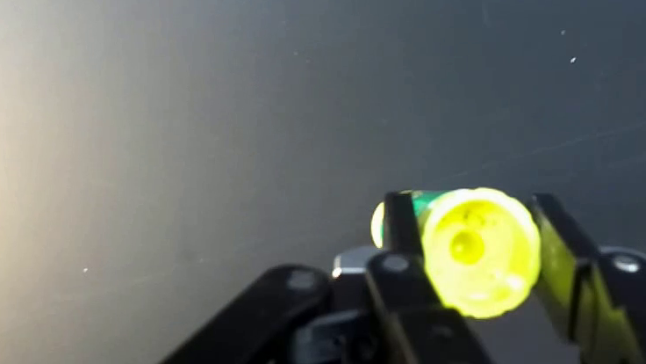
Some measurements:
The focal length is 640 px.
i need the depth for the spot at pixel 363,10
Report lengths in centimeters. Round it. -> 28
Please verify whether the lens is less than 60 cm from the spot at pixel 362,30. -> Yep
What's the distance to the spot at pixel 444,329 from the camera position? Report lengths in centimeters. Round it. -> 10
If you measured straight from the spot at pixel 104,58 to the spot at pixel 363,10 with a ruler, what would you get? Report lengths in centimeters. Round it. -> 12
